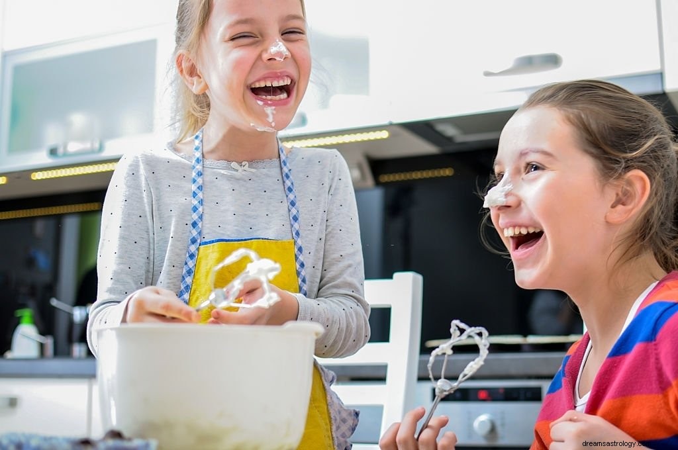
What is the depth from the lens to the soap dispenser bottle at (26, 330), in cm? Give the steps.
Edge pixels: (24, 307), (24, 358)
Actual size parallel to the image plane: about 18.3 cm
Size in pixels = 358 - 307 = 51 px
Focal length: about 810 px
Depth = focal length * actual size / size in pixels = 810 * 18.3 / 51 = 290.6 cm
